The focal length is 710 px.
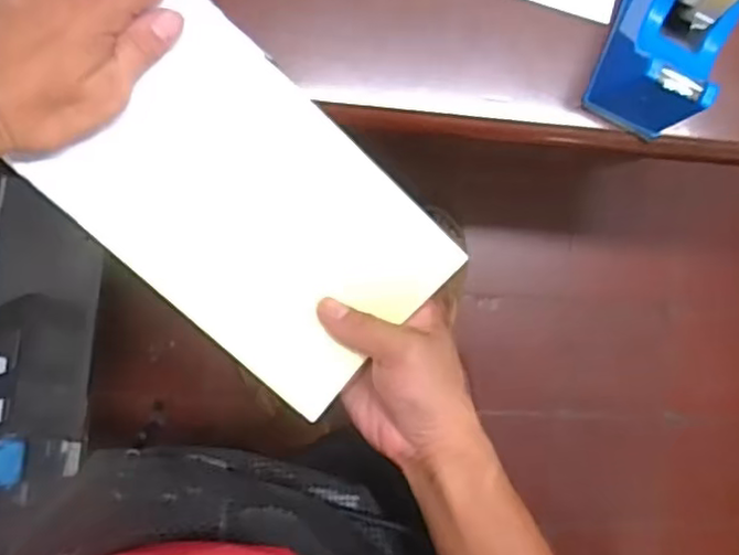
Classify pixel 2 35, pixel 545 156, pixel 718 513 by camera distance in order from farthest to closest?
pixel 718 513 > pixel 545 156 > pixel 2 35

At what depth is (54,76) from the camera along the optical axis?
36.4 centimetres

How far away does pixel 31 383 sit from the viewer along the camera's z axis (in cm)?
81.4

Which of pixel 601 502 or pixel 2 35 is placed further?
pixel 601 502

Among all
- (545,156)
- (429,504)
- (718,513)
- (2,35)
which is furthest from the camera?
(718,513)

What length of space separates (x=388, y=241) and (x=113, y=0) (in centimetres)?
19.5

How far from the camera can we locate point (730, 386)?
139.3 centimetres

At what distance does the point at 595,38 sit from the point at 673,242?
0.95 m

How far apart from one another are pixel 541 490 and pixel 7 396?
911 millimetres

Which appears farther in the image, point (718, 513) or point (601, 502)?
point (718, 513)

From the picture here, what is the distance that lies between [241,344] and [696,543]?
1407mm

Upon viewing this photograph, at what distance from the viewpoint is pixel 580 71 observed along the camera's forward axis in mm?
475

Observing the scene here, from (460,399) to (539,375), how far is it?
0.94 metres

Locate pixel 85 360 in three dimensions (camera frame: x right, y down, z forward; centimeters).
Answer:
(-30.3, 8.7, 82.6)

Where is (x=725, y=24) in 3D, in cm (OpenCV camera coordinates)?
(22.3, -15.8, 41.4)

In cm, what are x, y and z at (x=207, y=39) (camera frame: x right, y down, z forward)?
(-9.1, -13.7, 41.3)

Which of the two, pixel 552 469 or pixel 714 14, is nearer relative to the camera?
pixel 714 14

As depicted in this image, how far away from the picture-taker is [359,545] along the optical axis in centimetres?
46.1

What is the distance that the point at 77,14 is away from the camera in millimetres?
366

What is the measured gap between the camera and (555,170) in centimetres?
122.6

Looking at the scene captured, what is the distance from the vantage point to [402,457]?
0.43m

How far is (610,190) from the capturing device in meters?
1.22

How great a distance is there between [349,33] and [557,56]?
143 millimetres
